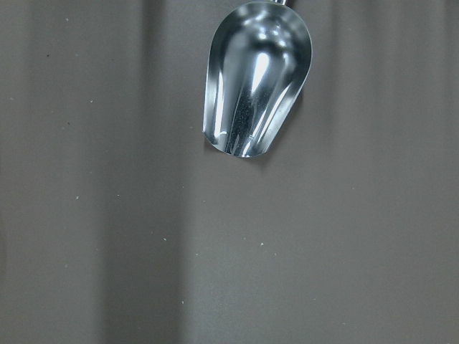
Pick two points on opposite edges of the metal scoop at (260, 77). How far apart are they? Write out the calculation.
True span ≈ 9.3 cm
Edges: (208, 69), (302, 85)
Span in pixels = sqrt((302 - 208)^2 + (85 - 69)^2) = 95 px
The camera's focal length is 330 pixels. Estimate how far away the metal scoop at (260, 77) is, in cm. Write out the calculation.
Depth = focal length * true span / span in pixels = 330 * 9.3 / 95 = 32.3 cm
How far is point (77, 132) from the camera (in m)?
0.352
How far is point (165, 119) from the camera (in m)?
0.352
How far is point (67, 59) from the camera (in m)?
0.353
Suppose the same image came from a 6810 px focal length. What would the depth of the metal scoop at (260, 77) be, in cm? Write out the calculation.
Depth = focal length * true span / span in pixels = 6810 * 9.3 / 95 = 666.7 cm
